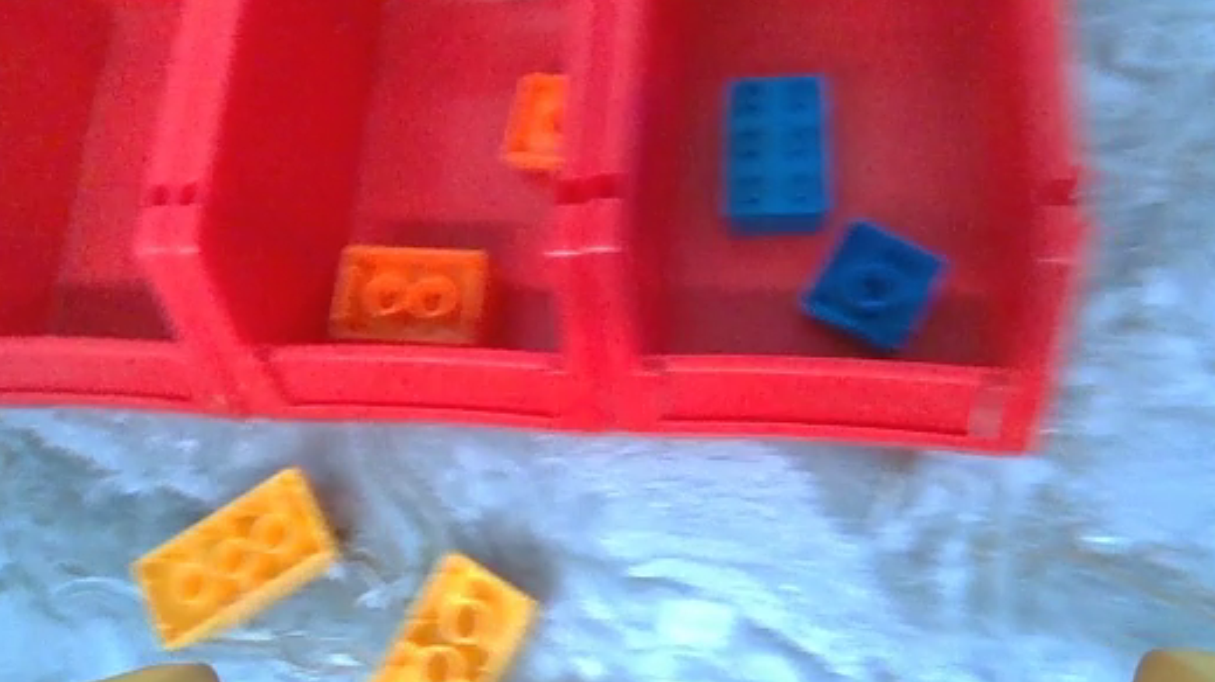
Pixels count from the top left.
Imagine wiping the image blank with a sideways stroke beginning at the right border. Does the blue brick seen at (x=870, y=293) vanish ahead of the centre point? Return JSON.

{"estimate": "yes"}

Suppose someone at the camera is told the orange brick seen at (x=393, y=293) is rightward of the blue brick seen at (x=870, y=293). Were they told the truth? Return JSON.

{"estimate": "no"}

